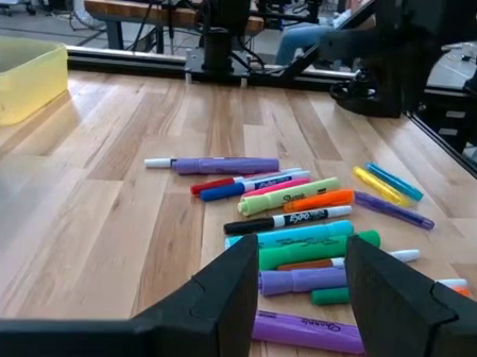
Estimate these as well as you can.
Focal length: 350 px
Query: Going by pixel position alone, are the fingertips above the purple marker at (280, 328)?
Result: yes
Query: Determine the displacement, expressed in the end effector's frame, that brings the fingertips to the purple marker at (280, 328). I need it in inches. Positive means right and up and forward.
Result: -0.3, -4.2, 3.5
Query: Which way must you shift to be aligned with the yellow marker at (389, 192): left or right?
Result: right
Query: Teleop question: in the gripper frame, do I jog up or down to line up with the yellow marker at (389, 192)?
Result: down
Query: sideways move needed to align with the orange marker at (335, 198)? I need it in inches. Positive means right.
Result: 2.1
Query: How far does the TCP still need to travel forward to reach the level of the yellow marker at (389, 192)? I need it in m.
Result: 0.284
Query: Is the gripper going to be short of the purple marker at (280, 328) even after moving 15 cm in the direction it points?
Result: no
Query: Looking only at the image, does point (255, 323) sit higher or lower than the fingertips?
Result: lower
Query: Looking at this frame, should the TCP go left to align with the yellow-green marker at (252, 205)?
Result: yes
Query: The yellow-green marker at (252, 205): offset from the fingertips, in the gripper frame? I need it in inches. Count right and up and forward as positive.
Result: -1.4, -2.9, 8.8
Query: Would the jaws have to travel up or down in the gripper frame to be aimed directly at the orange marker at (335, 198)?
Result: down
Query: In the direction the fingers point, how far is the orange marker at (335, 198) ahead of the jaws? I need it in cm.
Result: 25.9
